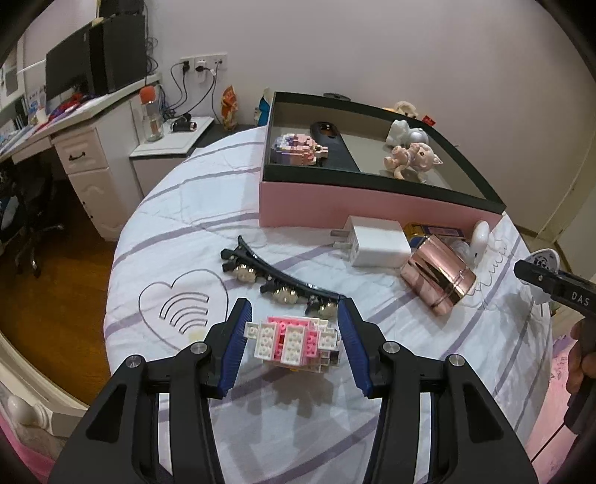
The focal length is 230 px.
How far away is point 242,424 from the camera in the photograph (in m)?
0.095

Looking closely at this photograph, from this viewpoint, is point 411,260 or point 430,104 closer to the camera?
point 411,260

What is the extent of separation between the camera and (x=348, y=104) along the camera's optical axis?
309 millimetres

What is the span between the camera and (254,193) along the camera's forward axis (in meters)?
0.216

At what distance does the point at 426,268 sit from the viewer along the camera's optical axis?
146 mm

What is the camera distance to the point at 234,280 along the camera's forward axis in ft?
0.502

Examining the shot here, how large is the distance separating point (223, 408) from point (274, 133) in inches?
12.63

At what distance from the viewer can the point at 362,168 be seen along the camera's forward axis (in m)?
0.266

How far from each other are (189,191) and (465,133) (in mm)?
1516

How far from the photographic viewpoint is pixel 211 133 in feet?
3.096

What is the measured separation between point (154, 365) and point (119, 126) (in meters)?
0.992

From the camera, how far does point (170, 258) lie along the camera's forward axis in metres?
0.155

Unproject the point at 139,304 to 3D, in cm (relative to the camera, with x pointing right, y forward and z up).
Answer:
(-10.5, 12.8, -4.1)

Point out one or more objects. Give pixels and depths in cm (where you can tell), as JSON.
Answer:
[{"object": "white charger", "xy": [376, 244], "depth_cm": 16.6}, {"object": "desk", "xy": [86, 149]}, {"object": "yellow-blue packet", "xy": [432, 231]}, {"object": "white figurine", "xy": [406, 132], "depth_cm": 29.3}, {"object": "black remote", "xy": [332, 145], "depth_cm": 27.0}, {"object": "black hair clip", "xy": [279, 283], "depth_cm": 15.0}]

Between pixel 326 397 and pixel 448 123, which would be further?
pixel 448 123

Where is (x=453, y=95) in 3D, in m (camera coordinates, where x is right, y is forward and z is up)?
(0.881, 0.814, 0.815)

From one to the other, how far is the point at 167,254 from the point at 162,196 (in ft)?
0.251

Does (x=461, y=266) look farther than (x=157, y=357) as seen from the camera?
Yes
